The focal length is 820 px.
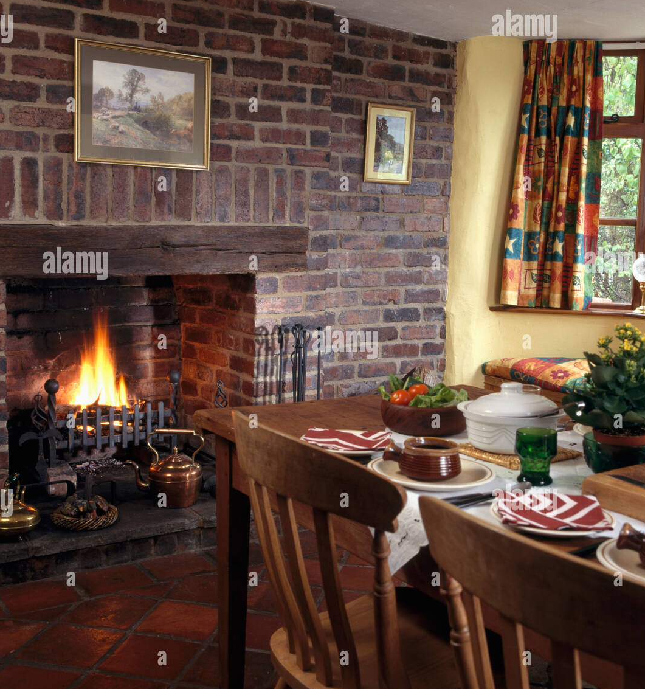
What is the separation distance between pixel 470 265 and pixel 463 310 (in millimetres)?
246

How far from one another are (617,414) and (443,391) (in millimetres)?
466

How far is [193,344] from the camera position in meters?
4.08

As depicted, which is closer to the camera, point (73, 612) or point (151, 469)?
point (73, 612)

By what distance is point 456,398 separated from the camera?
1963mm

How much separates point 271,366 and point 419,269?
45.2 inches

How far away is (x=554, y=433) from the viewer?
1.54 m

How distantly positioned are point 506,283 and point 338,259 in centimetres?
99

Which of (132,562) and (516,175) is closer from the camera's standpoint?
(132,562)

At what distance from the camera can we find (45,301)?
3662 mm

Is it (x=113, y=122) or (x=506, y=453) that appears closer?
(x=506, y=453)

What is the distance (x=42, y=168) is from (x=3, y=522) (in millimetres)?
1286

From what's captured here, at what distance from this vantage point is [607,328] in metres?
4.41

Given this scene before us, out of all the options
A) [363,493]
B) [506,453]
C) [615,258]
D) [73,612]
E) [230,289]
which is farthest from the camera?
[615,258]

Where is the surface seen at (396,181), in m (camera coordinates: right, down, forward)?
(0.38, -0.83, 4.24)

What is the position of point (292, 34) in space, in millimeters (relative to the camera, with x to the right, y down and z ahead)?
(-127, -1333, 3597)

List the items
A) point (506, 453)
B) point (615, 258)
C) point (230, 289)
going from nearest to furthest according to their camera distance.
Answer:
point (506, 453), point (230, 289), point (615, 258)

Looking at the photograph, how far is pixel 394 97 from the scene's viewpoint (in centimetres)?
420

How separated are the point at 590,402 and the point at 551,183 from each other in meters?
3.03

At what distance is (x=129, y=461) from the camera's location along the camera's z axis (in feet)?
11.9

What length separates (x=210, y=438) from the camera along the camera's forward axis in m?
3.97

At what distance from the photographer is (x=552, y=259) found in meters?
4.41

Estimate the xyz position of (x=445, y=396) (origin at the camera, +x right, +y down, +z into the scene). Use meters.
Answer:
(0.29, 0.12, 1.93)
